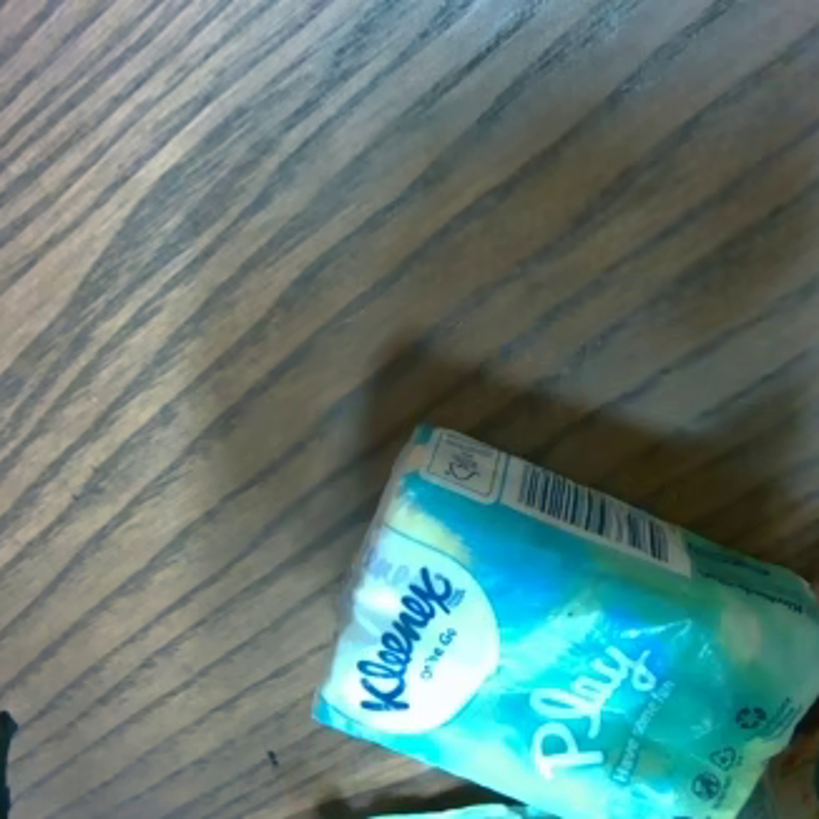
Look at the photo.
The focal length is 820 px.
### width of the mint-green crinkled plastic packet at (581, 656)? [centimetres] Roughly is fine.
7cm.

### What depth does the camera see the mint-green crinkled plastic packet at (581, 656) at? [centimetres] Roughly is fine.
12cm.

